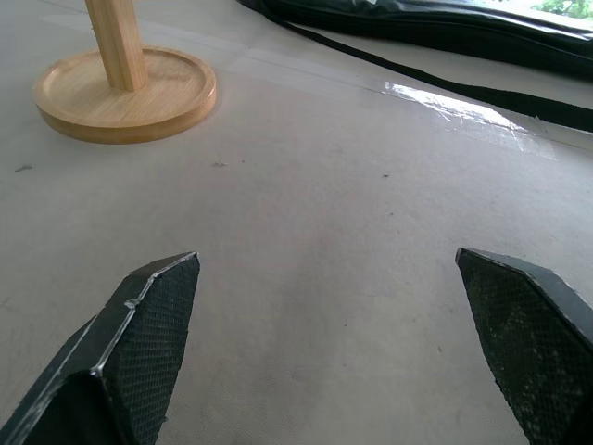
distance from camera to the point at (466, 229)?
roughly 19.0 centimeters
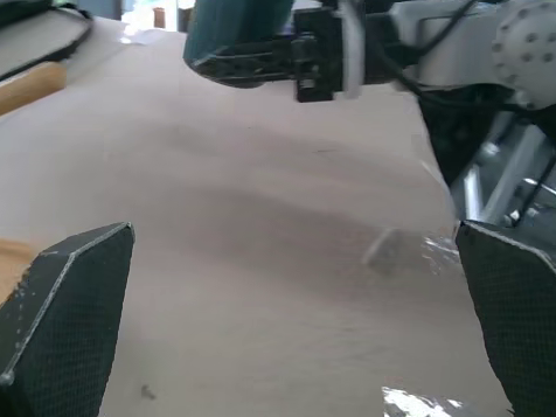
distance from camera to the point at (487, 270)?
roughly 8.7 centimeters
